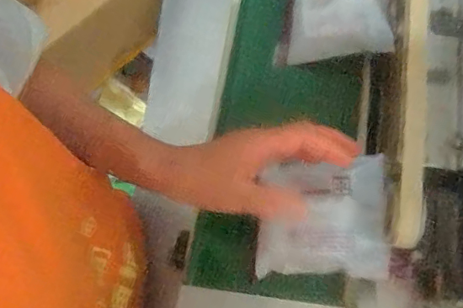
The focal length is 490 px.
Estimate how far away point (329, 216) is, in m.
0.387
